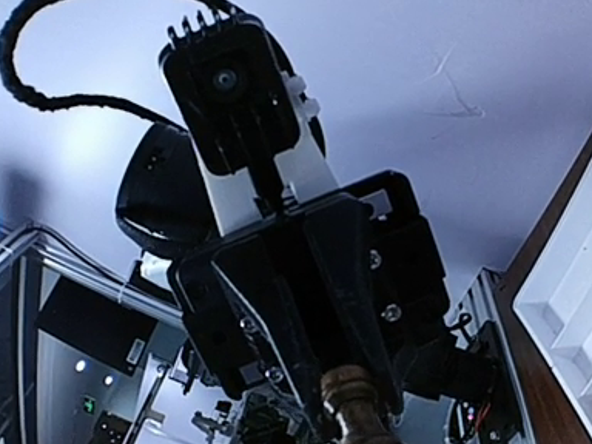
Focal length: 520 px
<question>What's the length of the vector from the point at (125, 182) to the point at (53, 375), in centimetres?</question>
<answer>464.5 centimetres</answer>
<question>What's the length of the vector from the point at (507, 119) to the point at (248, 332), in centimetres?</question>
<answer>58.7 centimetres</answer>
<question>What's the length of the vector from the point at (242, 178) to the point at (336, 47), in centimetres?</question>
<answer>50.8 centimetres</answer>
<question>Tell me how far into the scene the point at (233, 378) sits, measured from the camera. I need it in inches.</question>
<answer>8.1 inches</answer>
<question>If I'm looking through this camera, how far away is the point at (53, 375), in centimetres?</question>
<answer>418.1 centimetres</answer>
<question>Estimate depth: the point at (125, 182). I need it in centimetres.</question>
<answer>25.5 centimetres</answer>
